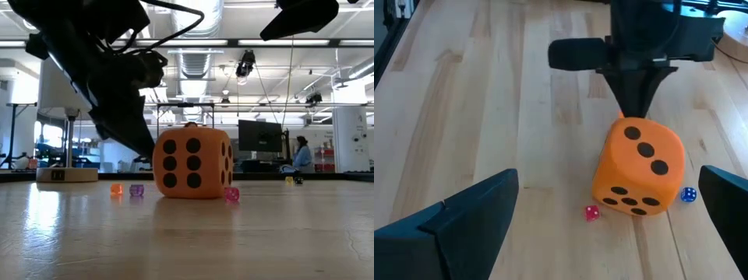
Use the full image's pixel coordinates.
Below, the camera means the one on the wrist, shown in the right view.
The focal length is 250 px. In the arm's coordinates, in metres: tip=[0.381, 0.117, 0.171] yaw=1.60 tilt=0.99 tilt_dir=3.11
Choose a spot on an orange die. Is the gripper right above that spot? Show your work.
Orange die: pixel (639, 167)
Going straight down, the gripper lands at: (584, 261)
Error right in the picture ≈ 0.044 m
Error up in the picture ≈ 0.069 m
Picture right, in the arm's axes = (cos(yaw), sin(yaw)) = (cos(1.60), sin(1.60)) = (-0.029, 1.000)
Picture up, in the arm's axes = (-sin(yaw), cos(yaw)) = (-1.000, -0.029)
Move = error right × picture right + error up × picture up = 0.044 × (-0.029, 1.000) + 0.069 × (-1.000, -0.029) = (-0.070, 0.042) m
Target = tip + move = (0.381, 0.117) + (-0.070, 0.042) = (0.311, 0.159) m
Length of the move = √((-0.070)² + 0.042²) = 0.082 m
Lined up (within 0.02 m)? 0.082 ≥ 0.02, so no
